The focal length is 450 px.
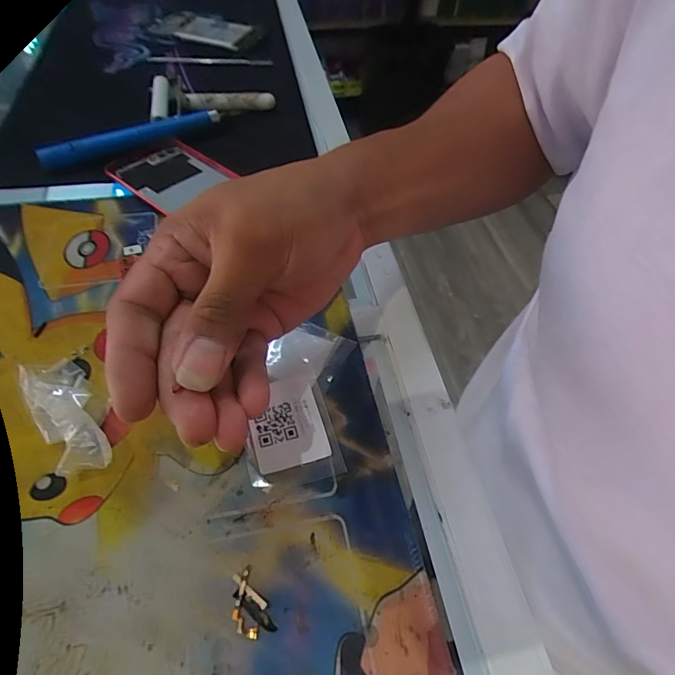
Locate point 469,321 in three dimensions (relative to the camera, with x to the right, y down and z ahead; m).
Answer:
(0.521, -0.062, 1.762)

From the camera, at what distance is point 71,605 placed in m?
0.196

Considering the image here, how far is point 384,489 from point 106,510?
14.0cm

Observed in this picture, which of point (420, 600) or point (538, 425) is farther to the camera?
point (538, 425)

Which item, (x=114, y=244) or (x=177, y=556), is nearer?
(x=177, y=556)

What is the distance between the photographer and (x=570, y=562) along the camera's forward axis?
230mm

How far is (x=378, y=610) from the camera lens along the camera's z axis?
20.2 cm

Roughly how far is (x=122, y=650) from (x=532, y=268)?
1.812 metres

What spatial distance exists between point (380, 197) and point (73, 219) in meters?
0.249

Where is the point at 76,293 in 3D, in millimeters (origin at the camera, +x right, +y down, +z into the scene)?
(-177, -30, 303)

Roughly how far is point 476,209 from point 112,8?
0.550 metres

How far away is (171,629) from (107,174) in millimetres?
339

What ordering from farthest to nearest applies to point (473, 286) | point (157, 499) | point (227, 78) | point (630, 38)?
point (473, 286) > point (227, 78) > point (157, 499) > point (630, 38)

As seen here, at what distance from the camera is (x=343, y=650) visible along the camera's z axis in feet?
0.631

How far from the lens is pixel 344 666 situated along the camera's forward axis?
18.9cm

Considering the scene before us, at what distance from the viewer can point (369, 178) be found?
240 millimetres

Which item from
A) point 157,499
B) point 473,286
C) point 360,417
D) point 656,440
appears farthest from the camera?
point 473,286

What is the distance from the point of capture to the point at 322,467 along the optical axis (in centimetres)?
24.0

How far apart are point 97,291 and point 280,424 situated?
0.534 ft

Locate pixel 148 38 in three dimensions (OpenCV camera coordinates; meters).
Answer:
(-0.225, -0.357, 0.533)

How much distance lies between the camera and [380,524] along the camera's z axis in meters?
0.225

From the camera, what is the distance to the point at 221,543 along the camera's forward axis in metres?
0.215
